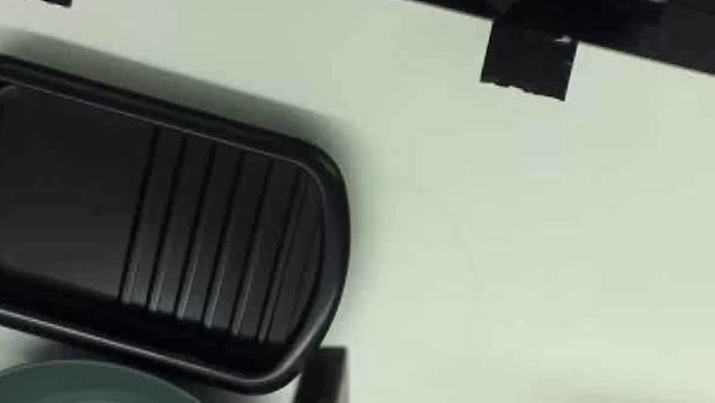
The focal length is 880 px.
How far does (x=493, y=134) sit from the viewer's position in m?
0.511

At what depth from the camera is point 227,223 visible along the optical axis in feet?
1.739

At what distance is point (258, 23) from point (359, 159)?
0.097 meters

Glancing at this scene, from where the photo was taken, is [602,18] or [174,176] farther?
[174,176]

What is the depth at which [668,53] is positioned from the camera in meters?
0.506

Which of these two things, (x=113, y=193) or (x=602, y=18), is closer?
(x=602, y=18)

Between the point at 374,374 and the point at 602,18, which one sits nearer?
the point at 602,18

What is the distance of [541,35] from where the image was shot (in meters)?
0.503

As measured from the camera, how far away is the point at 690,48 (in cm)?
50.0

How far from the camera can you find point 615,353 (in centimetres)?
51.3

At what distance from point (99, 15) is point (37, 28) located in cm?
3.8

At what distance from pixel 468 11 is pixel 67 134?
0.245 metres

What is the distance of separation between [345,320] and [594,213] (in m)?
0.161

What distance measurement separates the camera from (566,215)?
51.0 cm

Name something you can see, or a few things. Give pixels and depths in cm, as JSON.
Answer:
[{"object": "desk", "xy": [577, 274], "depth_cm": 51.2}]

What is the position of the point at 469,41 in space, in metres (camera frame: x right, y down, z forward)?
(0.064, -0.091, 0.508)

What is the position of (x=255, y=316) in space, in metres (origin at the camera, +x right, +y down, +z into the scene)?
(-0.061, 0.070, 0.535)

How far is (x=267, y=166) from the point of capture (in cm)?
52.2
